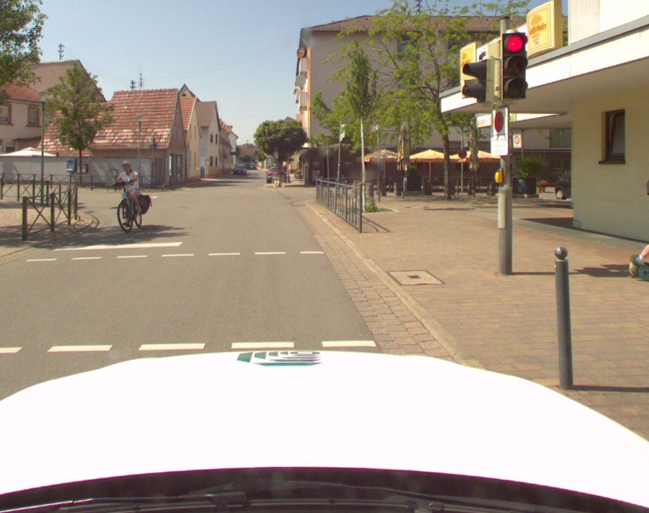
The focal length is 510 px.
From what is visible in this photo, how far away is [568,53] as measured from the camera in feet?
25.3

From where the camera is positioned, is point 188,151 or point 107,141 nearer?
point 107,141

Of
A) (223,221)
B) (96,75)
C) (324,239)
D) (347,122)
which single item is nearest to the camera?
(324,239)

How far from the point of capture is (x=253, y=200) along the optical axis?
22304mm

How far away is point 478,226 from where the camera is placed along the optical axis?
11367 mm

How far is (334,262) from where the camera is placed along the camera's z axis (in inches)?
305

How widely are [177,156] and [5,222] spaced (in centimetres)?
2731

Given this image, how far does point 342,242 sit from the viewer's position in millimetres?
9623

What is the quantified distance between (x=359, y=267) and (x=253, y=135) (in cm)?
3209

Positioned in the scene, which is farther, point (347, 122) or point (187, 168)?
point (187, 168)

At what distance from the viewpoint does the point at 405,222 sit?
12.4 metres

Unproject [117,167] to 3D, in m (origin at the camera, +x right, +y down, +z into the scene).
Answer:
(-14.00, -5.80, 32.41)

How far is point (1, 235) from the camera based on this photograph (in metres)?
10.7

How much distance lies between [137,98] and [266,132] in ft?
38.3

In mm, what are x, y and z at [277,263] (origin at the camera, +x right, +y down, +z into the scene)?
(-740, 74, 7642)

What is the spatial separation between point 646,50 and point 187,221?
36.1 ft

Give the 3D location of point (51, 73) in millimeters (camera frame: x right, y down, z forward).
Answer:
(-26414, -17044, 44179)

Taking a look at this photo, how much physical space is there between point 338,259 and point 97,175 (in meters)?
29.9

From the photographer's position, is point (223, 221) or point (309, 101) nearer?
point (223, 221)

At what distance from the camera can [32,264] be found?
7722 millimetres

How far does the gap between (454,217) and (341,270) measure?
670 centimetres

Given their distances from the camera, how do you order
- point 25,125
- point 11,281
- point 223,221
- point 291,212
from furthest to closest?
point 25,125, point 291,212, point 223,221, point 11,281

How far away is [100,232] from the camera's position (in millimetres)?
12238
